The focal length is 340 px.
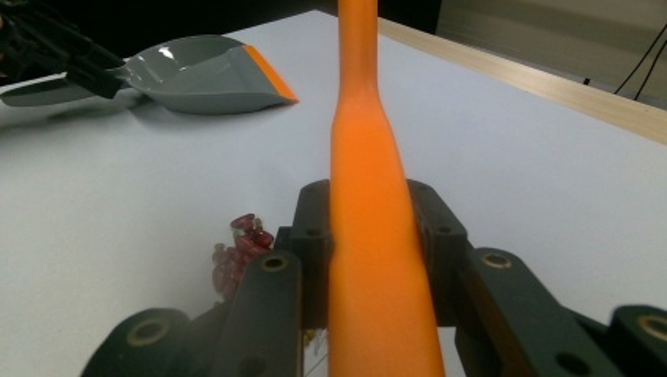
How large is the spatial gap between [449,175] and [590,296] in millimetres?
110

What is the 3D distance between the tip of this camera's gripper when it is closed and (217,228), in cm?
14.0

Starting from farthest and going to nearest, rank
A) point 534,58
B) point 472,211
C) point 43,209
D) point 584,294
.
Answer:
point 534,58, point 43,209, point 472,211, point 584,294

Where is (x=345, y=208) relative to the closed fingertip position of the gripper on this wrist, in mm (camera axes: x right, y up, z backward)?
(-6, 1, 21)

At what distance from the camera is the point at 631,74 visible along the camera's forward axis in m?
1.073

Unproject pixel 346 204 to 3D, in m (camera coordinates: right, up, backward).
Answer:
(0.004, -0.005, -0.091)

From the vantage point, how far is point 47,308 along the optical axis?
0.611ft

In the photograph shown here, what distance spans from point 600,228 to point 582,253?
2.6cm

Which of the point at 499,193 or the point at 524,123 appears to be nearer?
the point at 499,193

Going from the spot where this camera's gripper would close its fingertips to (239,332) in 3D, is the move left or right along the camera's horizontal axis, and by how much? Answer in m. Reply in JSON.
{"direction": "left", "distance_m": 0.023}

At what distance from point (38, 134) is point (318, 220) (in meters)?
0.375

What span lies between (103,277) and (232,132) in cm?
15.7

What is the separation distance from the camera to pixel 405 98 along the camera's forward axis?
339 millimetres

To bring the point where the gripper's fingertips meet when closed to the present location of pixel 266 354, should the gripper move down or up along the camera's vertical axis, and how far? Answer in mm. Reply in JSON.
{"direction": "down", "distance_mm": 17}

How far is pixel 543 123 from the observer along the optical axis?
292 mm

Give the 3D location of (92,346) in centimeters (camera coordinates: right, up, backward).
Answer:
(-12.0, -7.9, -16.9)

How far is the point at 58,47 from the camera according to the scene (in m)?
0.304

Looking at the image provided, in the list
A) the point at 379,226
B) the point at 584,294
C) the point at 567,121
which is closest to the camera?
the point at 379,226

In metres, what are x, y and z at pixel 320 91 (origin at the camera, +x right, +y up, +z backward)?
(-0.013, 0.101, -0.360)

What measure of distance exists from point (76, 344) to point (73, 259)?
0.062 metres

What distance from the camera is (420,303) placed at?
0.234 ft

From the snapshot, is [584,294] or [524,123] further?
[524,123]

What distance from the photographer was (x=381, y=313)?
0.070 m

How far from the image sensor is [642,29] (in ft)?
3.382

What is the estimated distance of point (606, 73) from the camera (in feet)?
3.756

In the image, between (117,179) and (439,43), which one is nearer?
(117,179)

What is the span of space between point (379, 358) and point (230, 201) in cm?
19.6
